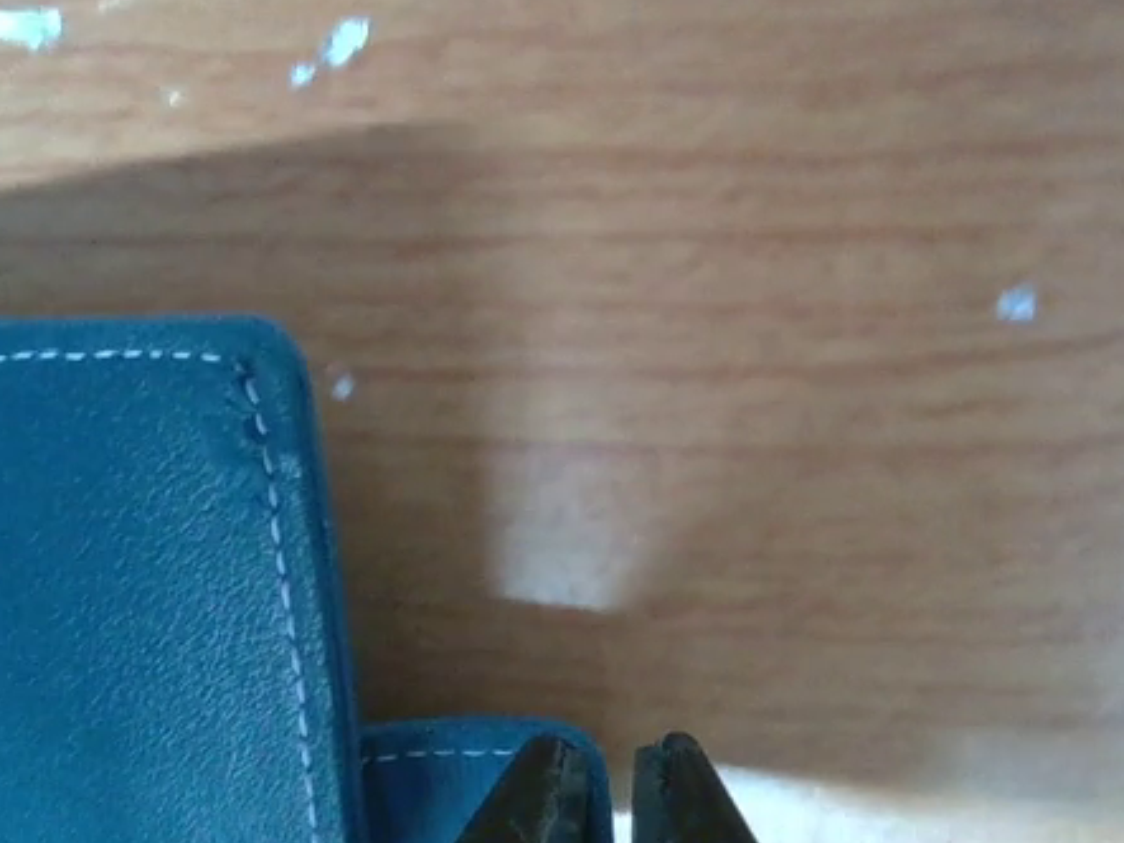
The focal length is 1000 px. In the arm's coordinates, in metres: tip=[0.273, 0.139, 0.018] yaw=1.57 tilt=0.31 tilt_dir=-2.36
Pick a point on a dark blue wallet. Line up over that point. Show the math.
Dark blue wallet: pixel (84, 506)
Going straight down, the gripper lands at: (639, 727)
Gap right in the image ≈ -0.047 m
Gap up in the image ≈ 0.028 m
Image right, in the arm's axes = (cos(yaw), sin(yaw)) = (cos(1.57), sin(1.57)) = (0.001, 1.000)
Image up, in the arm's axes = (-sin(yaw), cos(yaw)) = (-1.000, 0.001)
Move = gap right · image right + gap up · image up = -0.047 · (0.001, 1.000) + 0.028 · (-1.000, 0.001) = (-0.028, -0.047) m
Target = tip + move = (0.273, 0.139) + (-0.028, -0.047) = (0.245, 0.092) m
Length of the move = √((-0.028)² + (-0.047)²) = 0.055 m
Lined up before the move (within 0.02 m)? 0.055 ≥ 0.02, so no
